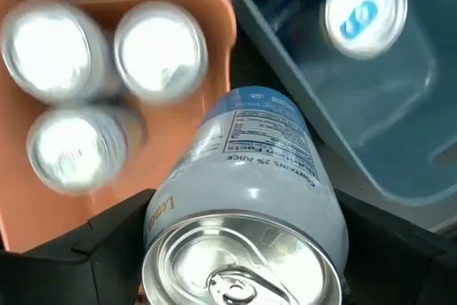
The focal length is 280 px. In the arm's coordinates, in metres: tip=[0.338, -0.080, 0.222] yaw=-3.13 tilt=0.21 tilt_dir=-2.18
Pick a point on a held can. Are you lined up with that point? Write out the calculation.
Held can: pixel (249, 195)
Where the gripper would land: (238, 203)
Offset right in the image ≈ -0.005 m (as if seen from straight overhead; perspective puts the point's pixel right of the landing spot)
Offset up in the image ≈ 0.016 m
Image right, in the arm's axes = (cos(yaw), sin(yaw)) = (cos(-3.13), sin(-3.13)) = (-1.000, -0.012)
Image up, in the arm's axes = (-sin(yaw), cos(yaw)) = (0.012, -1.000)
Move = offset right × image right + offset up × image up = -0.005 × (-1.000, -0.012) + 0.016 × (0.012, -1.000) = (0.005, -0.016) m
Goal = tip + move = (0.338, -0.080) + (0.005, -0.016) = (0.343, -0.096) m
Length of the move = √(0.005² + (-0.016)²) = 0.017 m
Lined up (within 0.02 m)? 0.017 < 0.02, so yes
